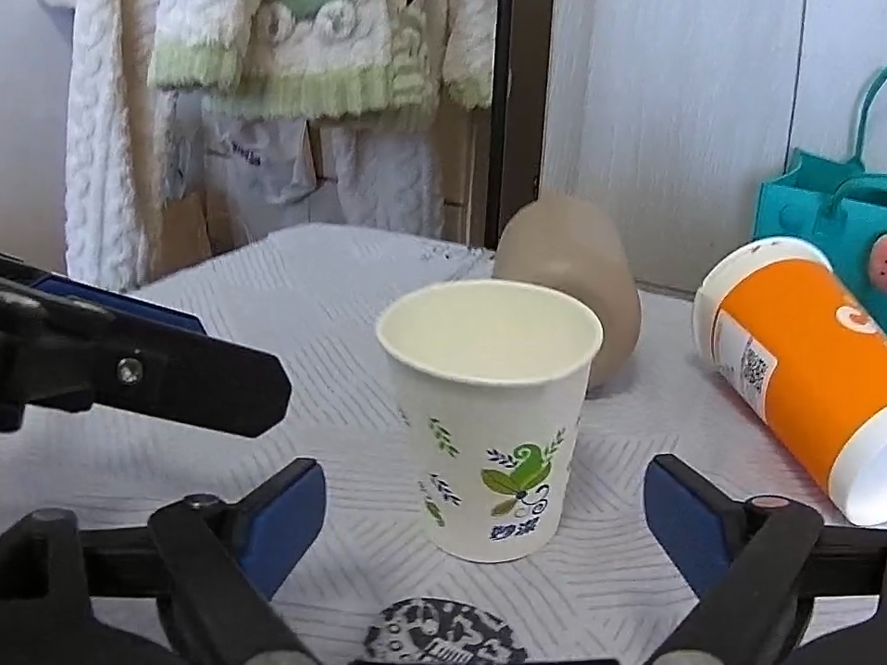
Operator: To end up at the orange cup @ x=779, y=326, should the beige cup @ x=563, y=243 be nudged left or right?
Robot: Right.
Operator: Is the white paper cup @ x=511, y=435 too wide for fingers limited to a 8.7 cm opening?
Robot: No.
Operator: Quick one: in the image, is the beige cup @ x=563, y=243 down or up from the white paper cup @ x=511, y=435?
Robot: Up.
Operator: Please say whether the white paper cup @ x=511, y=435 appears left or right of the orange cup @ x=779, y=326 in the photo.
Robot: Left.
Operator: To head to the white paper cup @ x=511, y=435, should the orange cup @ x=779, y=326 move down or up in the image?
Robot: Down.
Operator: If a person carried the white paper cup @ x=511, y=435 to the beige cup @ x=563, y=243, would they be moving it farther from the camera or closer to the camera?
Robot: Farther.
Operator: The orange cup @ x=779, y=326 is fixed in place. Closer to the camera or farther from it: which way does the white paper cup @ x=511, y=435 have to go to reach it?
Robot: Farther.
